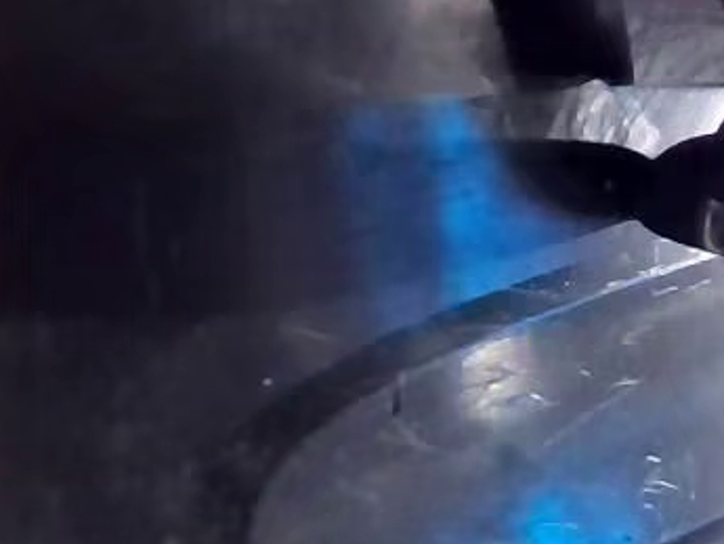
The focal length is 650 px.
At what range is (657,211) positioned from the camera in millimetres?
100

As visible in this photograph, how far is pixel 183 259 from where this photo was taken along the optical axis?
8.3 cm

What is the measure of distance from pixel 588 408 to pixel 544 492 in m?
0.018

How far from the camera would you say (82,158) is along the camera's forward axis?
0.254ft

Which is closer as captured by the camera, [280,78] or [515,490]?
[280,78]

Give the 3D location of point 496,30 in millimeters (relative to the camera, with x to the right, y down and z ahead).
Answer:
(19, -33, 91)

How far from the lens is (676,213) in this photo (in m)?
0.095

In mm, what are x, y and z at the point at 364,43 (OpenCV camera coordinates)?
(1, -29, 85)

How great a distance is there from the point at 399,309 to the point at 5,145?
4.9cm

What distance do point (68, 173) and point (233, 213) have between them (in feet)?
0.057

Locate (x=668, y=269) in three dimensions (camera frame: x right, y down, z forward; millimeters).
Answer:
(56, -1, 113)

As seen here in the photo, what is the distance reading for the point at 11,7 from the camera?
73 millimetres

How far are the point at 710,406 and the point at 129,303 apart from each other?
11.3cm

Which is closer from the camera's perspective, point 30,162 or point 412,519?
point 30,162

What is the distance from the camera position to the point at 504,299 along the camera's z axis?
0.336 feet

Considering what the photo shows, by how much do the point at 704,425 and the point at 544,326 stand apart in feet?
0.175

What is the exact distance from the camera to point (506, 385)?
0.106 m

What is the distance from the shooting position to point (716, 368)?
0.126m

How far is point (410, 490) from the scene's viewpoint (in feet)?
0.340

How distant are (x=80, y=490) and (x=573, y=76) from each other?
87mm
